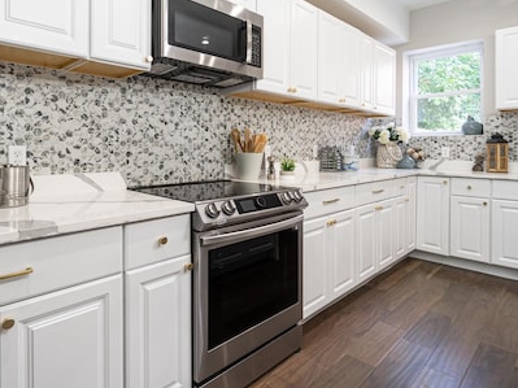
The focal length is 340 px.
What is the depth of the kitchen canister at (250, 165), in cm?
237.5
